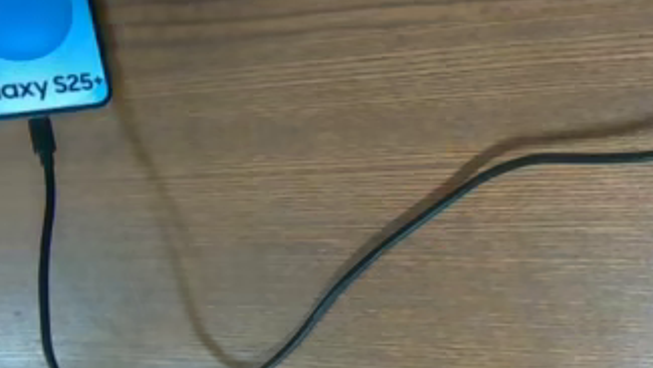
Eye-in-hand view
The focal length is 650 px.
**Question:** Okay, pixel <13, 352> versus pixel <477, 346>: which one's closer to the camera?
**Answer:** pixel <477, 346>

**Question:** Of the two, pixel <396, 35> and pixel <61, 234>, which one is farther back?
**Answer:** pixel <61, 234>

**Question:** Give me the depth of pixel <31, 151>. I need it in cm. No need to be exact. Leave out the unit.
**Answer:** 39

**Question:** Give me the range from the camera to pixel <177, 95>. I need it in cm. No need to be exact. Leave out the unit.
**Answer:** 36

**Question:** Can you tell how far pixel <611, 220> is from the camera, in cm? No need to be exact. Leave out the unit.
**Answer:** 29

